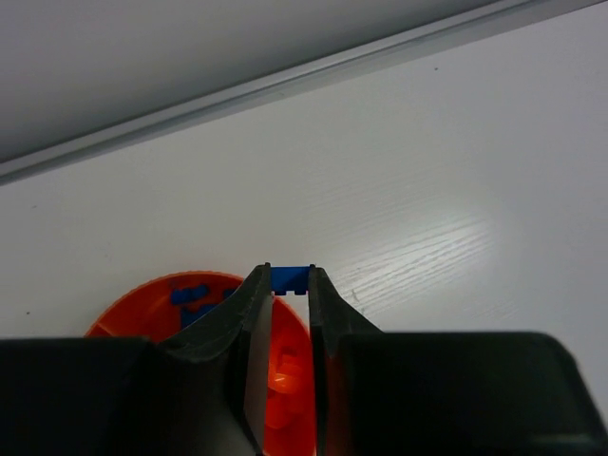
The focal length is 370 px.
### How far from the camera would you say the surface at (550, 331) is? Roughly is fine.
about 13 in

### From the camera, how far is the surface at (222, 241)? Roughly is fine.
about 13 in

### If you measured straight from the surface at (472, 291) to the surface at (232, 410) with a ruler, what would you get? Roughly is fine.
about 12 in

### If I'm looking through this camera, how far away is the surface at (472, 291)? Roughly is fine.
about 13 in

### The surface at (110, 248): more than 30 in from the lens or not?
no

### what is the distance from camera to the surface at (274, 233) minus the distance to the surface at (232, 410)
Roughly is fine.
about 10 in

### Work out how far the surface at (550, 331) is from the surface at (110, 248). Roughly is fine.
about 15 in

